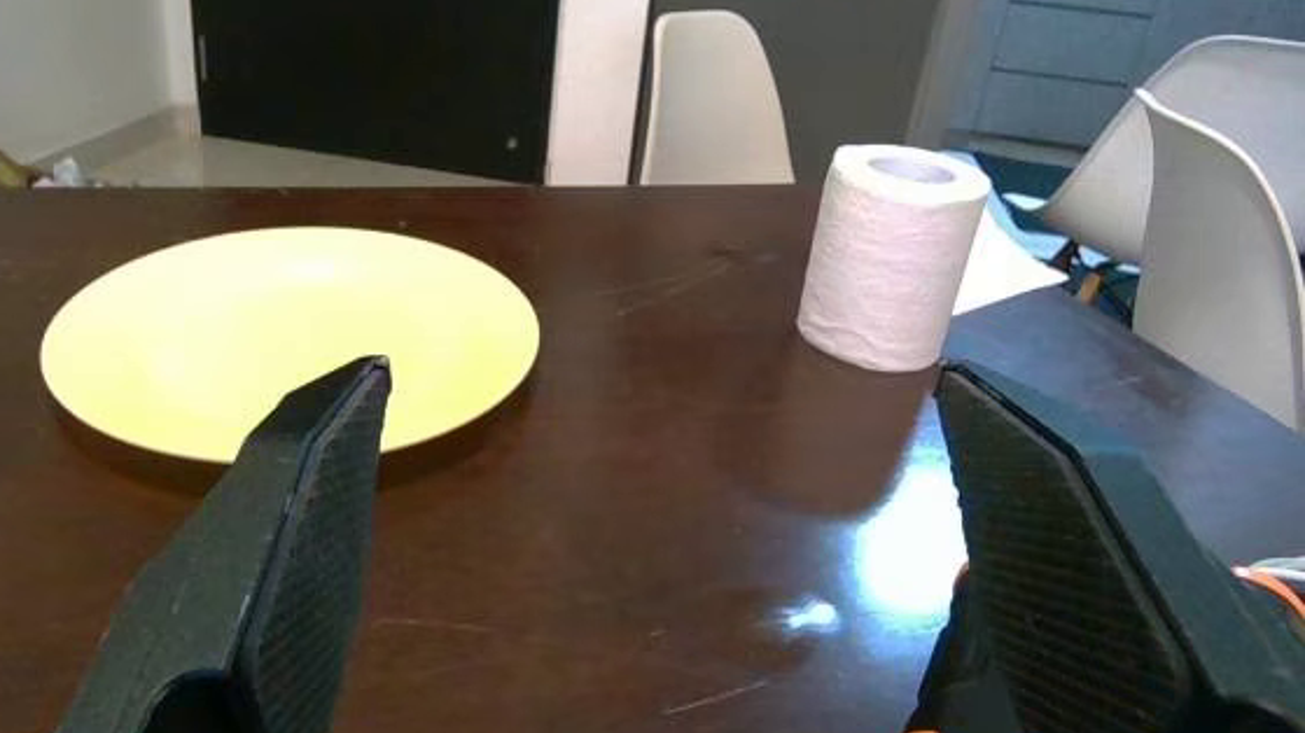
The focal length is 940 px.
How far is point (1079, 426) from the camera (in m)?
0.086
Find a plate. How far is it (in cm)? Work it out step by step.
Pixel: (187, 341)
Endpoints: (40, 363), (536, 322)
Apparent size = sqrt((536 - 40)^2 + (363 - 322)^2) = 498 px
True size: about 21.1 cm
Depth = focal length * true size / apparent size = 940 * 21.1 / 498 = 39.8 cm
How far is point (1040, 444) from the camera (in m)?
0.085
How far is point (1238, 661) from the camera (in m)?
0.063
